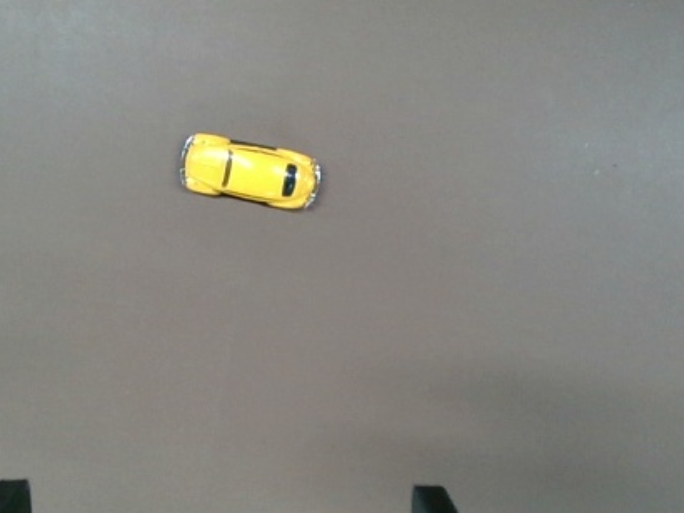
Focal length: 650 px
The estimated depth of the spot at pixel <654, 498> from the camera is 58.5 cm.
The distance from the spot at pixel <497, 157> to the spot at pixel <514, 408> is 21.4 cm.
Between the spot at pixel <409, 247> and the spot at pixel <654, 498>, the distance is 30.7 cm.
